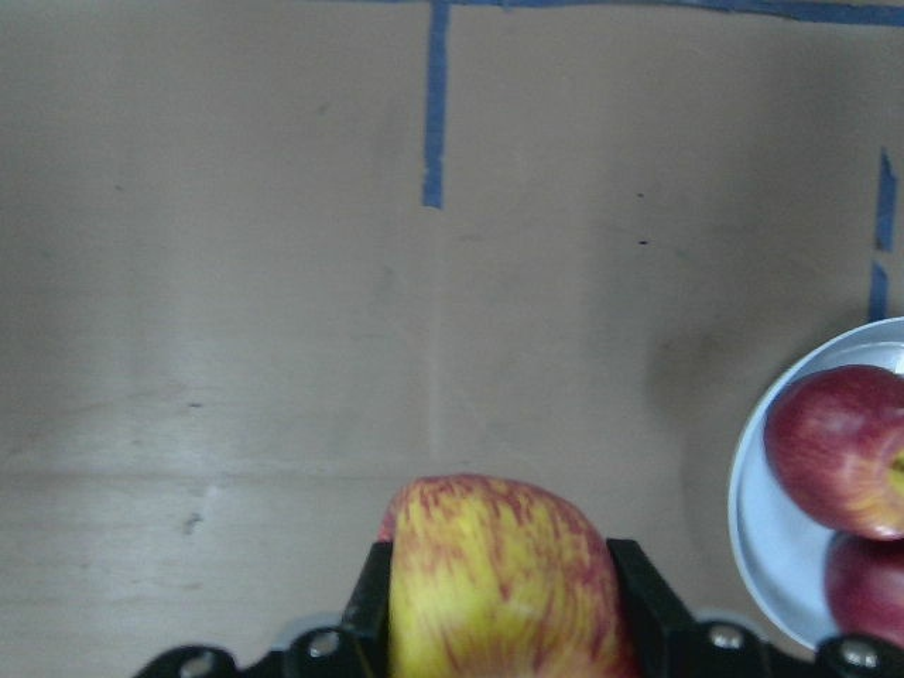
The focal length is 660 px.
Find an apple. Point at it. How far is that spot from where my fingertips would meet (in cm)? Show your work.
Where the fingertips would meet: pixel (503, 577), depth ≈ 16.0 cm
Apple: pixel (503, 585), depth ≈ 12.1 cm
Forward = object depth - fingertip depth = 12.1 - 16.0 = -3.9 cm
Right of the fingertips ≈ -0.3 cm
Down from the fingertips ≈ -1.3 cm
Total distance = sqrt(forward^2 + right^2 + down^2) = sqrt((-3.9)^2 + (-0.3)^2 + (-1.3)^2) = 4.1 cm
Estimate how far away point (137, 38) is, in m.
0.311
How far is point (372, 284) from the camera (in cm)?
32.8
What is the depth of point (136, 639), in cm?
33.8
